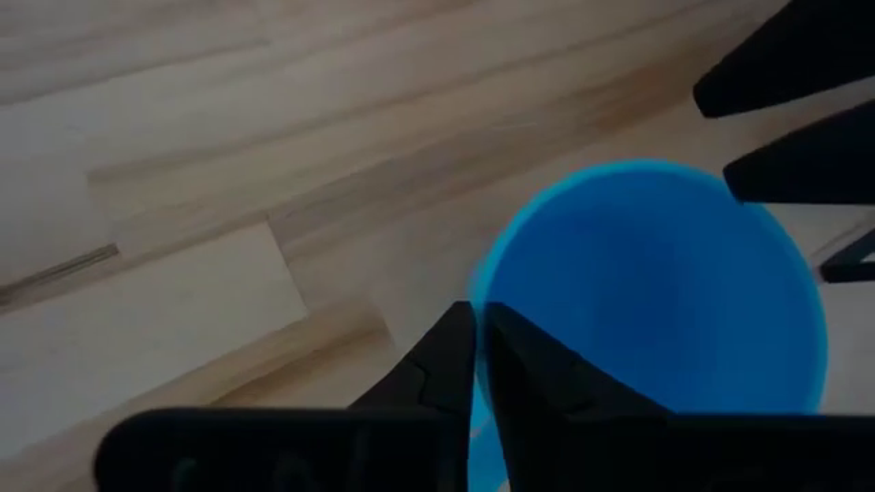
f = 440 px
What's the approach distance from the fingertips to the blue bin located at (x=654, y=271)?
Options: 2.1 cm | 4.3 cm
4.3 cm
What is the lateral distance, with direction, from the gripper tips to the blue bin?
Options: right by 6.3 cm | left by 6.3 cm
right by 6.3 cm
